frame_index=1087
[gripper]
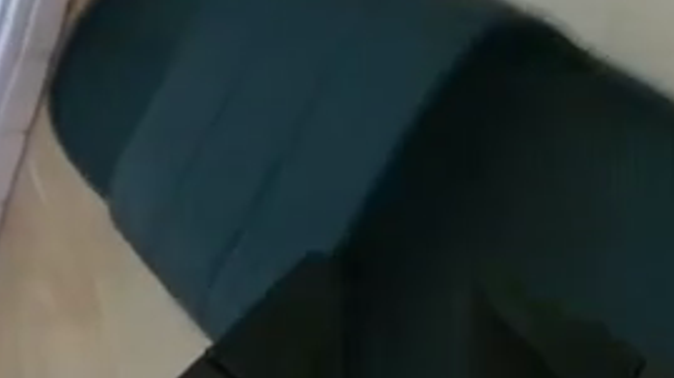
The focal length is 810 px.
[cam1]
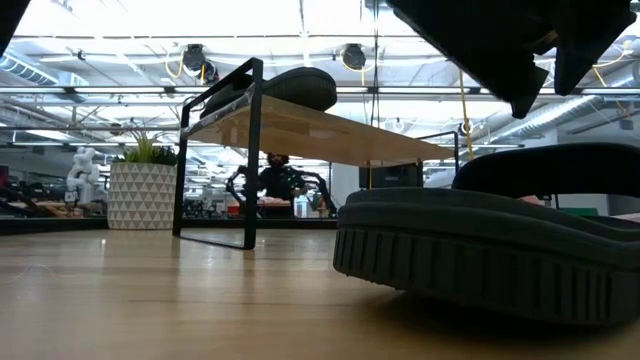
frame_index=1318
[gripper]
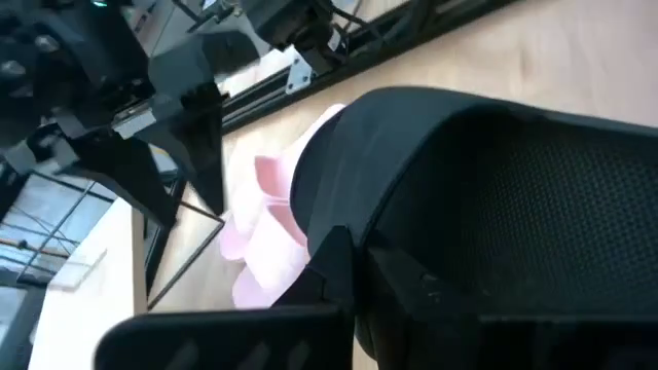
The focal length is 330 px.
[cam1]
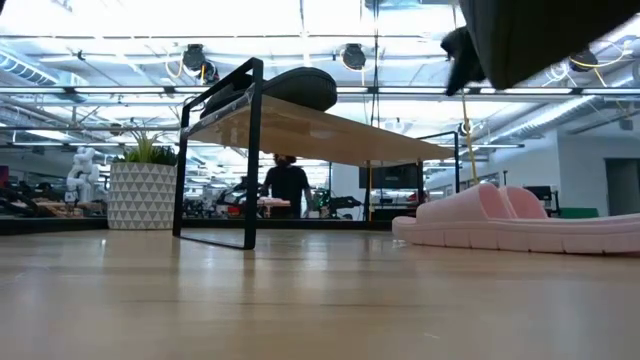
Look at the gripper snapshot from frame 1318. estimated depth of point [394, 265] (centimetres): 7.8
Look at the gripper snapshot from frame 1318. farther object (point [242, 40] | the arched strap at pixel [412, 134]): point [242, 40]
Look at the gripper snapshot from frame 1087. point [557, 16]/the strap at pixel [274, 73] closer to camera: strap at pixel [274, 73]
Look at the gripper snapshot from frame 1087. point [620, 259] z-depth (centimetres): 16.6
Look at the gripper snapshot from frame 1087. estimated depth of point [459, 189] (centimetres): 17.6
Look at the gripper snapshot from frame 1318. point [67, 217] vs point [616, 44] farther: point [67, 217]
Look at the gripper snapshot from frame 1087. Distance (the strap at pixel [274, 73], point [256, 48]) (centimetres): 0.8
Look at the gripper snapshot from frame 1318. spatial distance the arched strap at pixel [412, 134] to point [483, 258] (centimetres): 6.9
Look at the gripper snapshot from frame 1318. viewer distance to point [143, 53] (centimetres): 20.5
